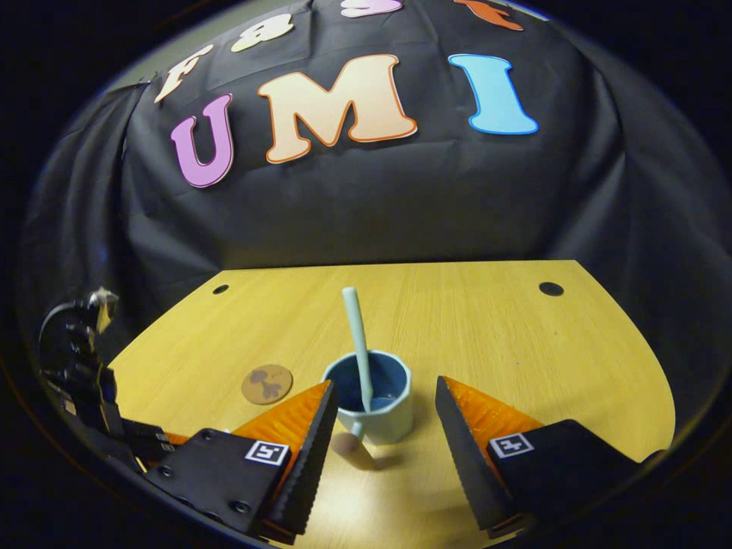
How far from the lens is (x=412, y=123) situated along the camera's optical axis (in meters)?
0.415

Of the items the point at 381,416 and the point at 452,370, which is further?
the point at 452,370

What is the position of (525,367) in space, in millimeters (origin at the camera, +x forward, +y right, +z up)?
(216, 181, -121)

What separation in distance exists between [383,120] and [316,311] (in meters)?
0.462

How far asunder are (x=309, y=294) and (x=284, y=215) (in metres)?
0.264

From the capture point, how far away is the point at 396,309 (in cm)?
38.1

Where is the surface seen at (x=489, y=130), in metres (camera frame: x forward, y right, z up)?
(0.381, 0.254, 0.353)

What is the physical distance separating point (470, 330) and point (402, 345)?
97 mm

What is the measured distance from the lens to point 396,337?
0.318 m

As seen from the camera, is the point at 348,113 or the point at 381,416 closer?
the point at 381,416

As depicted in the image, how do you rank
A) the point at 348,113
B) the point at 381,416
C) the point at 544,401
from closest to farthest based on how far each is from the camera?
the point at 381,416
the point at 544,401
the point at 348,113

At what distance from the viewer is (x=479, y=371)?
232 mm

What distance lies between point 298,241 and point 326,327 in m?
0.337

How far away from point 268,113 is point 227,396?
0.675 metres

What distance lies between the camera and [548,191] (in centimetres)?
41.0

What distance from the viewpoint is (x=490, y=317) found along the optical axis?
1.036 feet

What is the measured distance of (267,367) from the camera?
287mm

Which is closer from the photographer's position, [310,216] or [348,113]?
[348,113]

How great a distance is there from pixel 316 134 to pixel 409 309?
18.45 inches

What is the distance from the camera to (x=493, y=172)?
42.6 centimetres

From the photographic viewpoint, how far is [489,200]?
45.9cm

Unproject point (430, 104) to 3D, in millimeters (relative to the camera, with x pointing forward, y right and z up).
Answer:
(390, 128, 417)

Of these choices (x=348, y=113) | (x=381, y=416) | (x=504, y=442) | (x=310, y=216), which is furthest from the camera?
(x=310, y=216)
